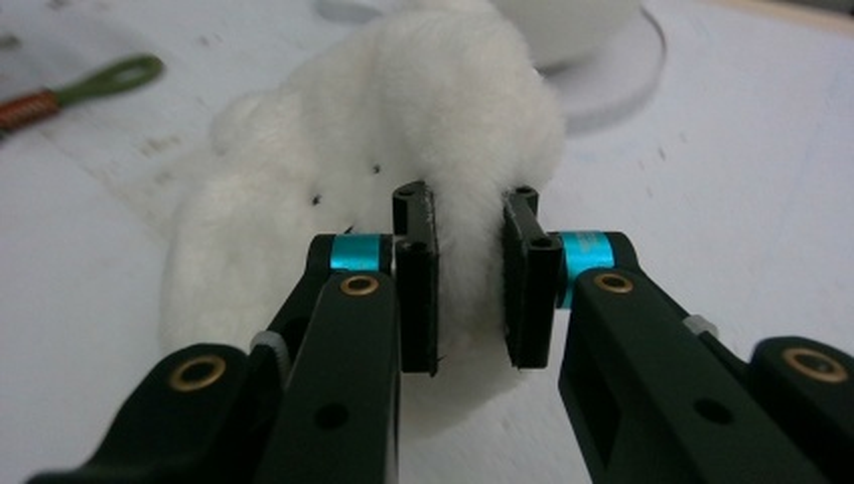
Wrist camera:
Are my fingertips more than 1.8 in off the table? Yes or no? Yes.
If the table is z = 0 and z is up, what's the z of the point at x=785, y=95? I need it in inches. 0.0
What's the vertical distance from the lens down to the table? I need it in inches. 6.0
